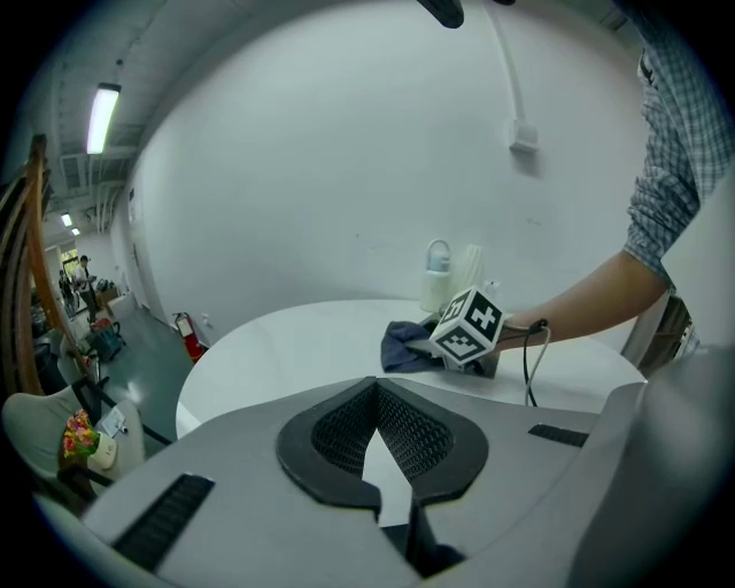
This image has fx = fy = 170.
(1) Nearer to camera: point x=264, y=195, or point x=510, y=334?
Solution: point x=510, y=334
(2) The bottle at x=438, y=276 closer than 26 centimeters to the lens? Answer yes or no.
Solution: no
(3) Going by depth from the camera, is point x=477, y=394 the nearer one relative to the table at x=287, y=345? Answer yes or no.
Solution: yes
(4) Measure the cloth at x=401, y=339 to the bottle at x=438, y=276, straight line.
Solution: 23.1 centimeters
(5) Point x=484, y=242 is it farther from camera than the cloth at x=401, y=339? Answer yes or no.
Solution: yes
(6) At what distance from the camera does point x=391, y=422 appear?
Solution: 8.5 centimeters
